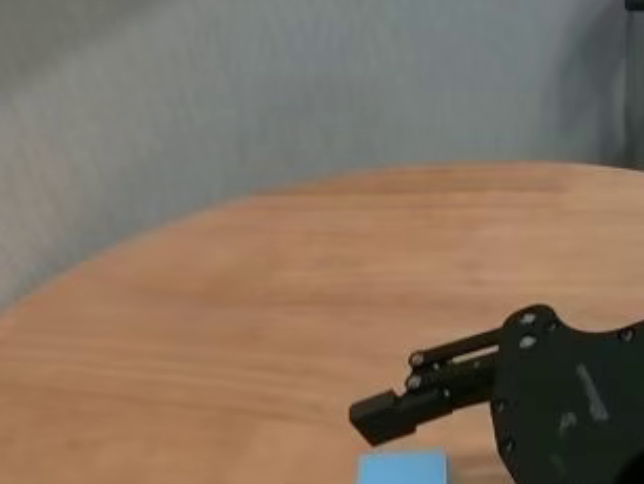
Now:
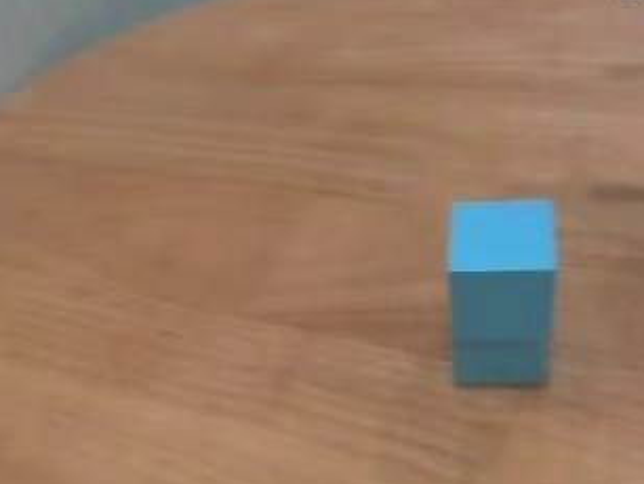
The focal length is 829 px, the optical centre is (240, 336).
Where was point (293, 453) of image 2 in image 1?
out of view
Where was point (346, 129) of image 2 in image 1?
[291, 350]
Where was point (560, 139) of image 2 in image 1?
hidden
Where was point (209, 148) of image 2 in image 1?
[169, 371]
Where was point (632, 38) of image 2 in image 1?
[544, 255]
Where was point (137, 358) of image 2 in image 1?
out of view
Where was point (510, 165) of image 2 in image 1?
hidden
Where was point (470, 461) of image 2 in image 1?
out of view
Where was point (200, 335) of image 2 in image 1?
out of view
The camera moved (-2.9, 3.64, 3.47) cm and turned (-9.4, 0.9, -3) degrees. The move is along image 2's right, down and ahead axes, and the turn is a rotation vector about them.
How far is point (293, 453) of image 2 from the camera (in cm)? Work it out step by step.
Same point in image 1: out of view, so can't triangulate
Depth ≈ 27.9 cm
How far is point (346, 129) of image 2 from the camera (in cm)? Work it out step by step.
Same point in image 1: (291, 350)
Lens distortion: small
Corrected for the turn = (291, 350) rotated by (9.4, -0.9, 3) degrees = (281, 216)
Disparity in y = 216 - 129 = 87 px
Pixels from centre = 216 - 336 = -120 px
Depth = (focal length · move down - pixels from centre · move ahead) / disparity = (829 · 3.64 - (-120) · 3.47) / 87 = (3017.56 - (-416.4)) / 87 = 3433.96 / 87 = 39.5 cm
